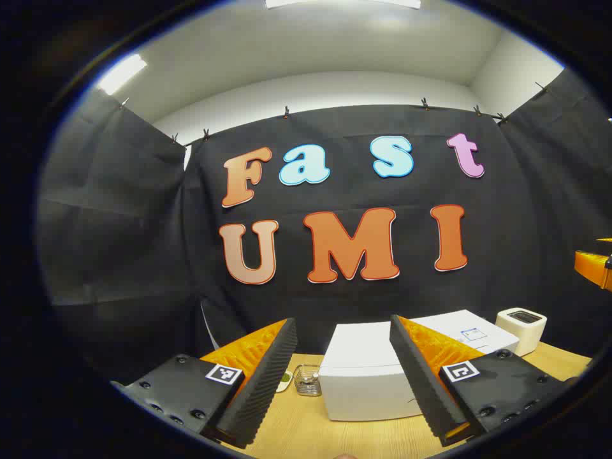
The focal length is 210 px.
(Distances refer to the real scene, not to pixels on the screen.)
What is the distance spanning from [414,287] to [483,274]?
34.7 centimetres

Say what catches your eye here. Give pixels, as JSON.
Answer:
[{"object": "tabletop", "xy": [312, 433]}]

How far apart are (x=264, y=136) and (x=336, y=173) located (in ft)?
1.48

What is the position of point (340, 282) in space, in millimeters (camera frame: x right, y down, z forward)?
(129, 233, 749)

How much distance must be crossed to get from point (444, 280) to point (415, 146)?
67.5 cm

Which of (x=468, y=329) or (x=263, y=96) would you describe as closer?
(x=468, y=329)

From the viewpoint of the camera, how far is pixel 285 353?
0.347 ft

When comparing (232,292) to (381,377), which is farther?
(232,292)

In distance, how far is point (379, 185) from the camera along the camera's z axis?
75.7cm

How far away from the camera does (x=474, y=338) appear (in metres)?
0.24

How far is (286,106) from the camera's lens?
100.5 cm

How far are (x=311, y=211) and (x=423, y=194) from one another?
46.8 cm

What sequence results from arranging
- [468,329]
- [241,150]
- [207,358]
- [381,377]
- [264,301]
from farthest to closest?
[241,150] > [264,301] > [468,329] > [381,377] > [207,358]

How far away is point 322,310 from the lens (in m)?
0.75

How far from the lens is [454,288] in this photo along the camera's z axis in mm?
639

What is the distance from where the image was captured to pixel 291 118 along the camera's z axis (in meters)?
0.91

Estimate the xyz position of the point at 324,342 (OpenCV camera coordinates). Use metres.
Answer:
(0.058, 0.542, 0.738)

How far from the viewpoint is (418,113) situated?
768 mm
